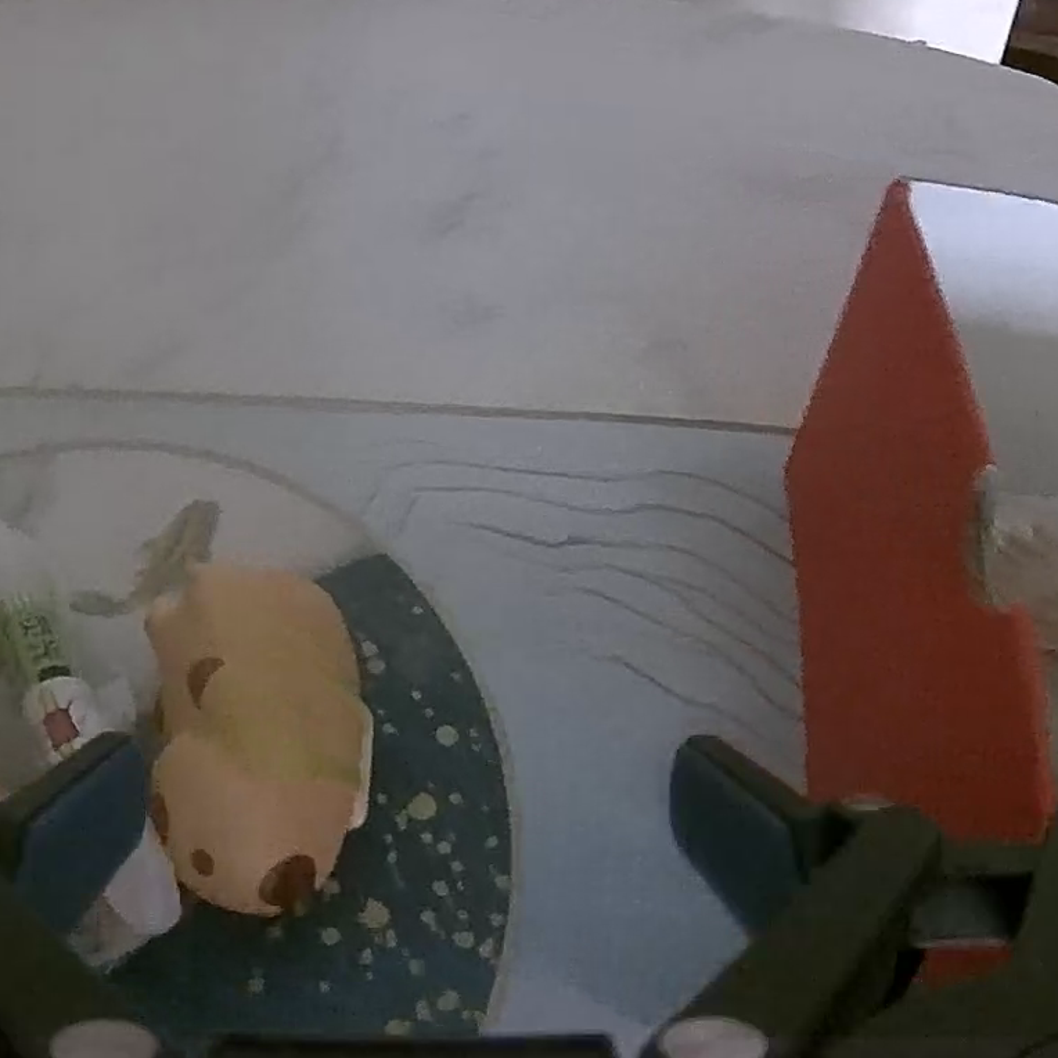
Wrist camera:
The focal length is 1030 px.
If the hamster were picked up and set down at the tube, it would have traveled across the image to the left.
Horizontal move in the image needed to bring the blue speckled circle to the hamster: left.
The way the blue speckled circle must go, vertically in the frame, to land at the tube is up.
